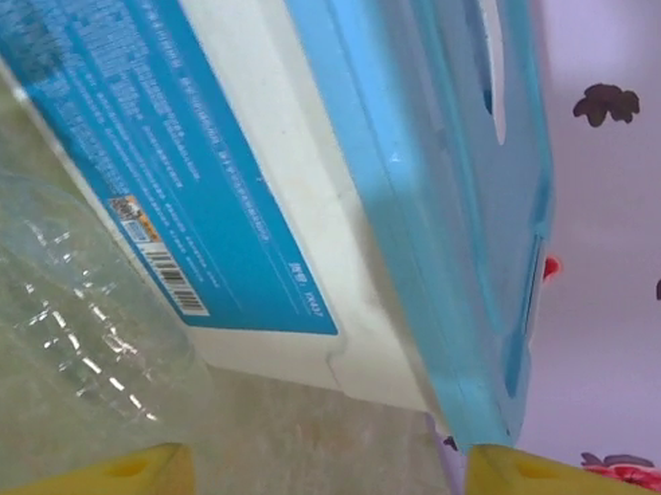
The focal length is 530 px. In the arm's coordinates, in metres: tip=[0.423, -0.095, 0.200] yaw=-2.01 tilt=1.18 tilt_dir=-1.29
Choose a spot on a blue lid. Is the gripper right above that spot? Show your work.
Blue lid: pixel (430, 153)
Going straight down, the gripper lands: left of the picture
Gap right in the picture ≈ 0.058 m
Gap up in the picture ≈ 0.074 m
Picture right, in the arm's axes = (cos(yaw), sin(yaw)) = (cos(-2.01), sin(-2.01)) = (-0.425, -0.905)
Picture up, in the arm's axes = (-sin(yaw), cos(yaw)) = (0.905, -0.425)
Move = gap right * picture right + gap up * picture up = 0.058 * (-0.425, -0.905) + 0.074 * (0.905, -0.425) = (0.042, -0.084) m
New position = tip + move = (0.423, -0.095) + (0.042, -0.084) = (0.465, -0.179) m
Length of the move = sqrt(0.042^2 + (-0.084)^2) = 0.094 m
Lined up (within 0.02 m)? 0.094 >= 0.02, so no
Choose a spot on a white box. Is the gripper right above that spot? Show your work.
White box: pixel (282, 287)
Going straight down, the gripper lands: left of the picture
Gap right in the picture ≈ 0.103 m
Gap up in the picture ≈ 0.043 m
Picture right, in the arm's axes = (cos(yaw), sin(yaw)) = (cos(-2.01), sin(-2.01)) = (-0.425, -0.905)
Picture up, in the arm's axes = (-sin(yaw), cos(yaw)) = (0.905, -0.425)
Move = gap right * picture right + gap up * picture up = 0.103 * (-0.425, -0.905) + 0.043 * (0.905, -0.425) = (-0.005, -0.111) m
New position = tip + move = (0.423, -0.095) + (-0.005, -0.111) = (0.418, -0.206) m
Length of the move = sqrt((-0.005)^2 + (-0.111)^2) = 0.111 m
Lined up (within 0.02 m)? 0.111 >= 0.02, so no
